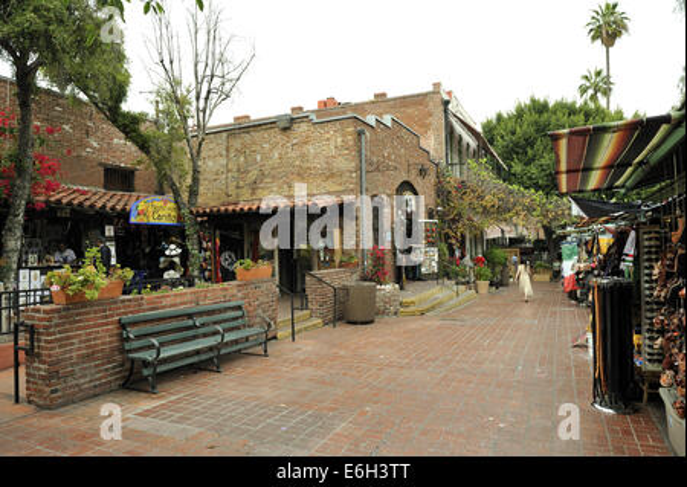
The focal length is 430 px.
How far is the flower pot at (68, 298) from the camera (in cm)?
457.0
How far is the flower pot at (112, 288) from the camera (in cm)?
504.3
